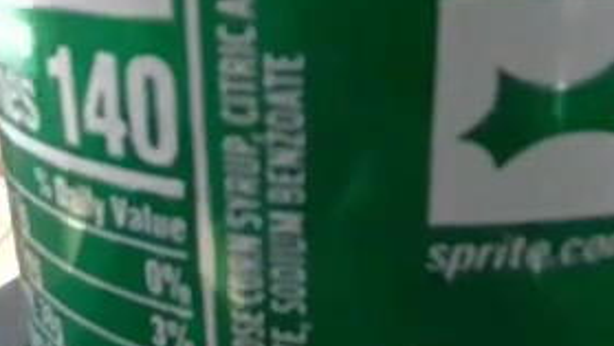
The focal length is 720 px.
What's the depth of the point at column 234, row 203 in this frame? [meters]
0.049 meters
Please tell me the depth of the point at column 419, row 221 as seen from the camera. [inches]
1.9 inches
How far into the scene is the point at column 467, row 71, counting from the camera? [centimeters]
4.5 centimeters
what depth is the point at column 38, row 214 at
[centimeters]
5.6 centimeters
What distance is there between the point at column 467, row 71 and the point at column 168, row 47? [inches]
0.8 inches
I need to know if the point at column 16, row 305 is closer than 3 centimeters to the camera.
No
